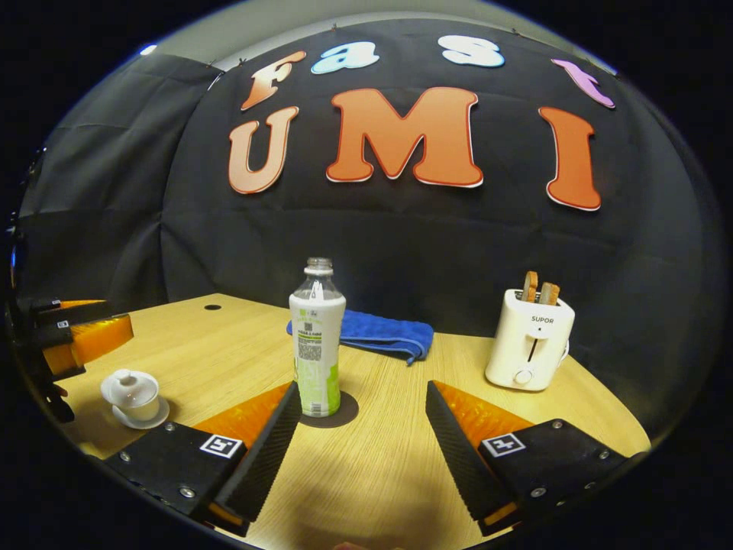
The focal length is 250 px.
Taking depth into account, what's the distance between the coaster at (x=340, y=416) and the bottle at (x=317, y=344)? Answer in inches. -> 5.2 in.
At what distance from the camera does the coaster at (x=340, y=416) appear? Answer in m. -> 0.269 m.
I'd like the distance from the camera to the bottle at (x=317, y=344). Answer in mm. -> 241 mm.
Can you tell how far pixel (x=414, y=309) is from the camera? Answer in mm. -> 566 mm.
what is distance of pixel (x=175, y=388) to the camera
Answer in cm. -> 25.3 cm.
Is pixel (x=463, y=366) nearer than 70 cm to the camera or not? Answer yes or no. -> Yes.
